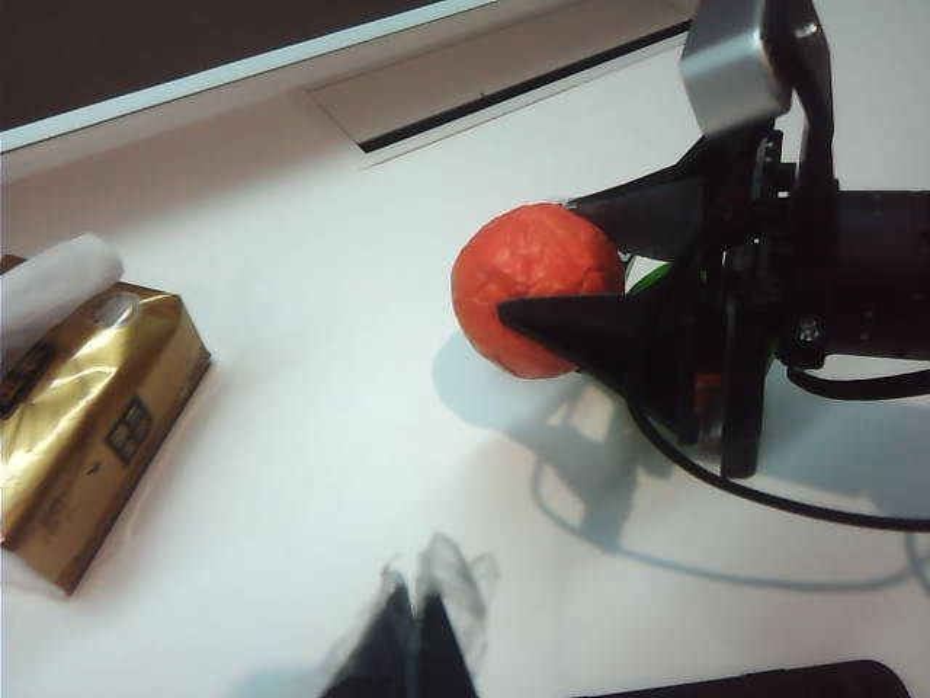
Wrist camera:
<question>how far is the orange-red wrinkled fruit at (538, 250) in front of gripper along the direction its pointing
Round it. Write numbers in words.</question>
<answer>eighteen centimetres</answer>
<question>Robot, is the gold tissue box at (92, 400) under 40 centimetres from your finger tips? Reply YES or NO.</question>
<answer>YES</answer>
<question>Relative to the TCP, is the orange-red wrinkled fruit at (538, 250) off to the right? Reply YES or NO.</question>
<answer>YES</answer>
